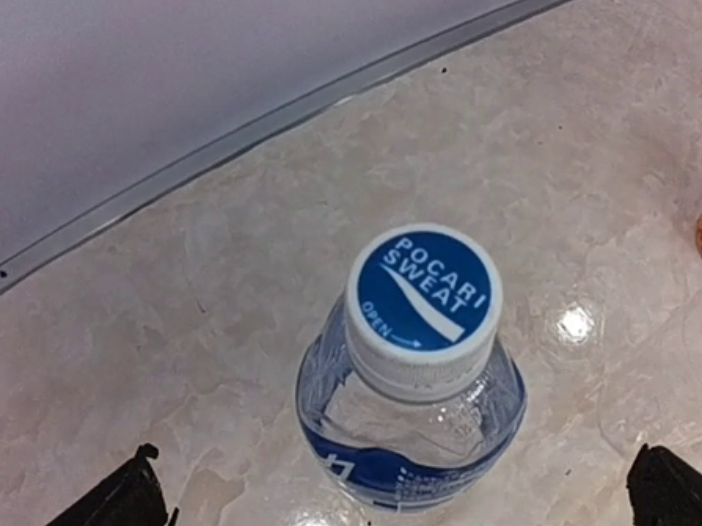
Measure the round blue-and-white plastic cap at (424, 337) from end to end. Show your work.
Physical size ≈ 3.5 cm
Opposite edges: (424, 223), (424, 401)
Apparent size = 401 - 223 = 178 px
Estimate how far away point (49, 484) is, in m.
0.25
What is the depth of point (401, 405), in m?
0.11
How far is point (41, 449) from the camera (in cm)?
26.0
